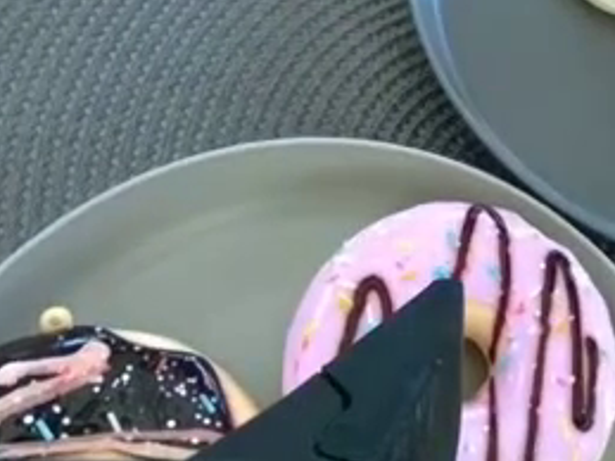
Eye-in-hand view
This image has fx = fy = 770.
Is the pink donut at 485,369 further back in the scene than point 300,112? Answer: No
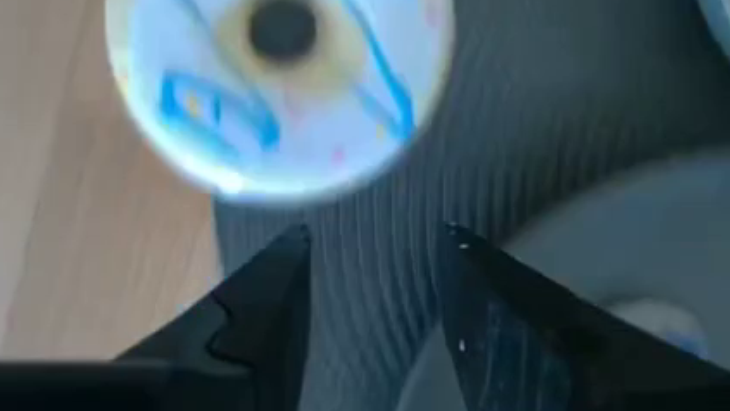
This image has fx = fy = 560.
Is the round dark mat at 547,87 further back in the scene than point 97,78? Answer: Yes
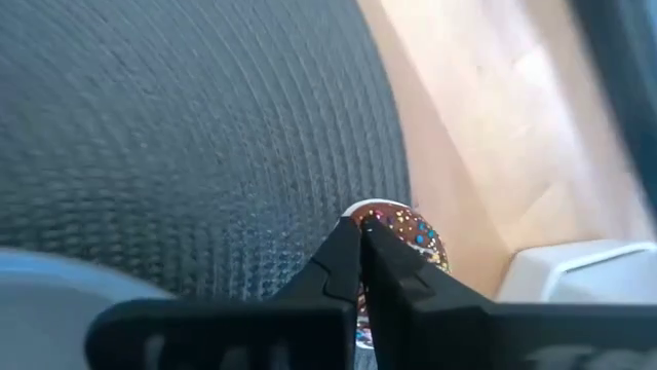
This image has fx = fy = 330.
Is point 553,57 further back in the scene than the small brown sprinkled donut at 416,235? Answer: Yes
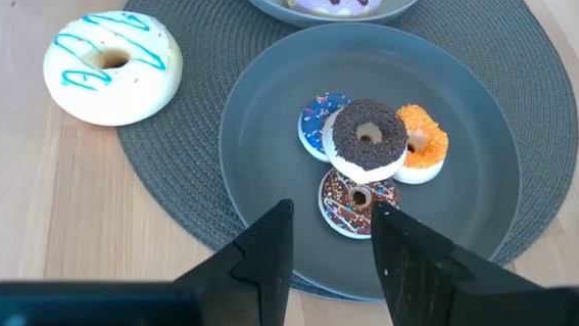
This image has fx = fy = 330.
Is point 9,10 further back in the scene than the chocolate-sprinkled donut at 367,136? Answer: Yes
